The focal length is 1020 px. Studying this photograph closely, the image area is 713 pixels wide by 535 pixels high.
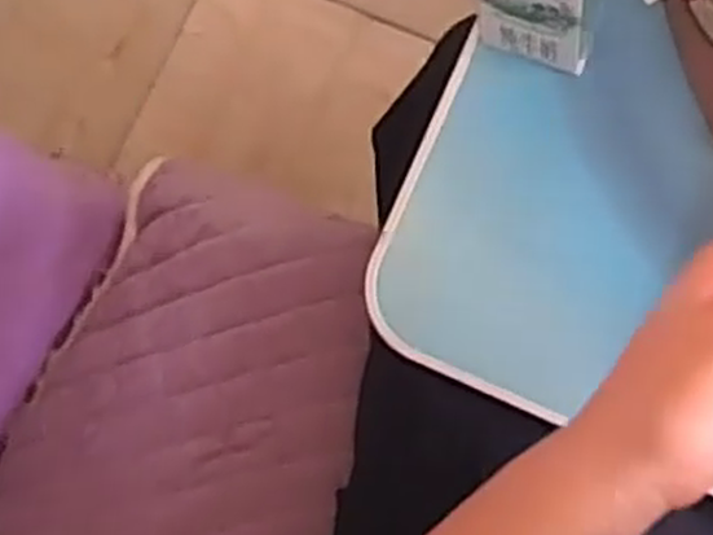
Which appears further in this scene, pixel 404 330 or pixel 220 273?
pixel 220 273

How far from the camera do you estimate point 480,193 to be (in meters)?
0.517

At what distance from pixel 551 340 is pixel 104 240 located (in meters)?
0.302

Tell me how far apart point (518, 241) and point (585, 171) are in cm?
5.0

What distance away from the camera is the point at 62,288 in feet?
2.101

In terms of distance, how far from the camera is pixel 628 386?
0.342 metres

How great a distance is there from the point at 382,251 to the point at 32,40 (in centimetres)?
75.2

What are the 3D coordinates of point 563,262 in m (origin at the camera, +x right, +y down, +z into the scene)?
(0.105, -0.003, 0.512)

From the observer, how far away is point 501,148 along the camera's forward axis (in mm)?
520

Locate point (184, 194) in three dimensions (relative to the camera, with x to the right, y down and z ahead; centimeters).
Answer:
(-10.8, -4.5, 65.4)

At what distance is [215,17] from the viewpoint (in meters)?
1.095

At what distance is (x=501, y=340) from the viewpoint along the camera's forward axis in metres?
0.509

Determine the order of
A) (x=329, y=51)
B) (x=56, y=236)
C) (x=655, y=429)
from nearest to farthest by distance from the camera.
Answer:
(x=655, y=429) < (x=56, y=236) < (x=329, y=51)

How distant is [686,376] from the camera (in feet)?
1.081

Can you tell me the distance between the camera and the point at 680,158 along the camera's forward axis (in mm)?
513

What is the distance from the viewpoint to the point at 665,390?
1.087 ft

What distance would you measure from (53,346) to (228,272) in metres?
0.121

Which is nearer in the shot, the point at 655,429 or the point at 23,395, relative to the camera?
the point at 655,429

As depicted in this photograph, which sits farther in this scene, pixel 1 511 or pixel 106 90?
pixel 106 90

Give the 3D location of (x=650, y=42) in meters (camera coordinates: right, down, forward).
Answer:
(0.151, -0.116, 0.522)

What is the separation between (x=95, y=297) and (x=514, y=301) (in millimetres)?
289

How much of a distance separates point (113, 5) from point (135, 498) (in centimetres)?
71.8

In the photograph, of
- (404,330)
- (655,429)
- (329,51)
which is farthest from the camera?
(329,51)
